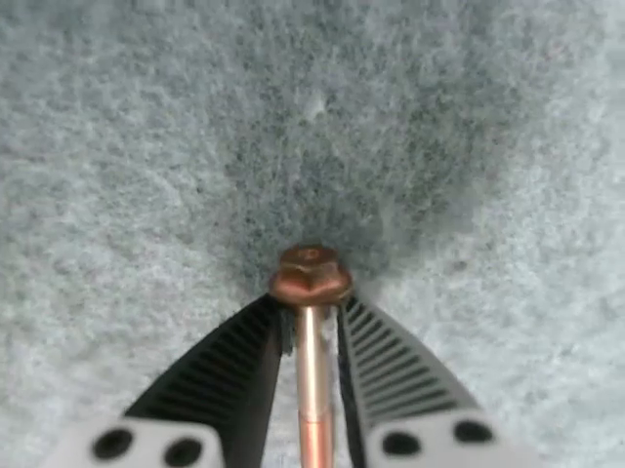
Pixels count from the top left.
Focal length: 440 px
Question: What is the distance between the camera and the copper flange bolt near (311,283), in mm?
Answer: 110

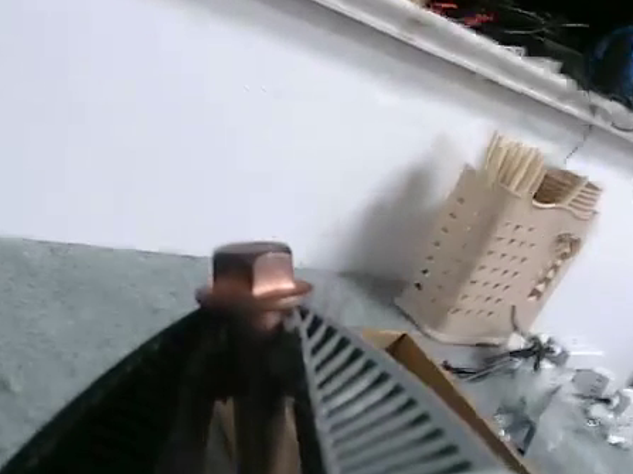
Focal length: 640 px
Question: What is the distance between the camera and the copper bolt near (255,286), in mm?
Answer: 119

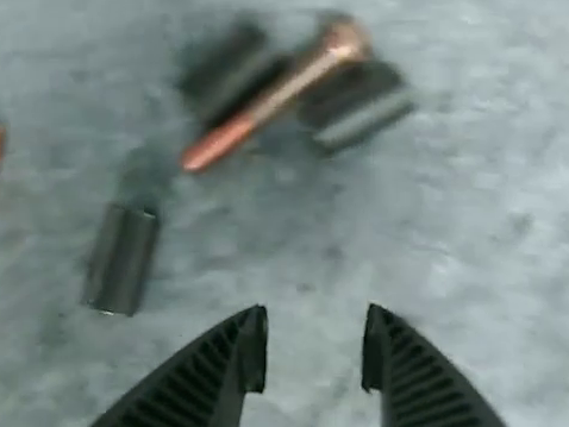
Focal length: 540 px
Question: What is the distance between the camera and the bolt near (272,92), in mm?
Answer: 178

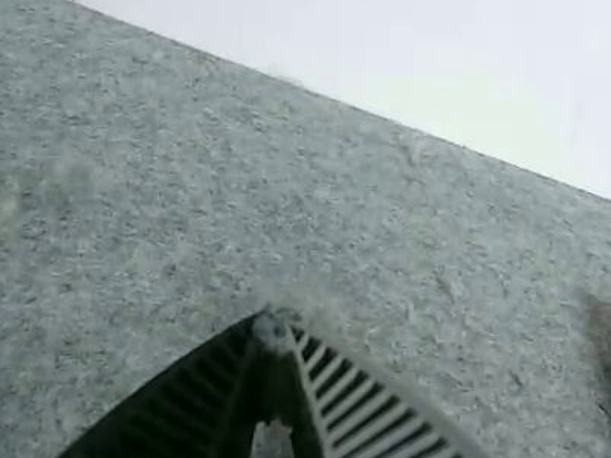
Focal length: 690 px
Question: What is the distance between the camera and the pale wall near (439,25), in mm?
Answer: 433

